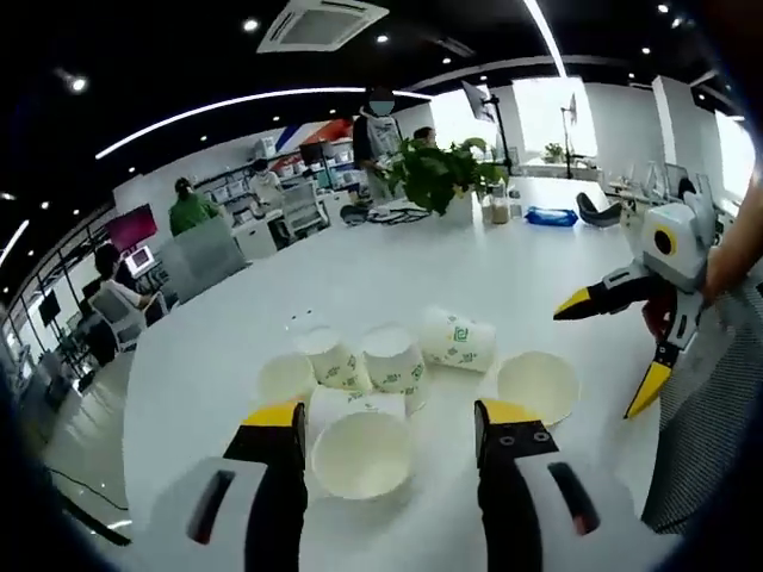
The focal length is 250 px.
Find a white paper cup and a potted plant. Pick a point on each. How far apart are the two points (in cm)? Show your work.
White paper cup: at (394, 358), depth ≈ 22.2 cm
Potted plant: at (438, 179), depth ≈ 67.8 cm
Difference across the image ≈ 39.9 cm
Depth difference = 67.8 - 22.2 = 45.6 cm
Total distance = √(difference across the image² + depth difference²) = √(39.9² + 45.6²) = 60.6 cm
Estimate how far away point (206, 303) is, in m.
0.680
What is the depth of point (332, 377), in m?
0.252
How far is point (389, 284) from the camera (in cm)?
52.4
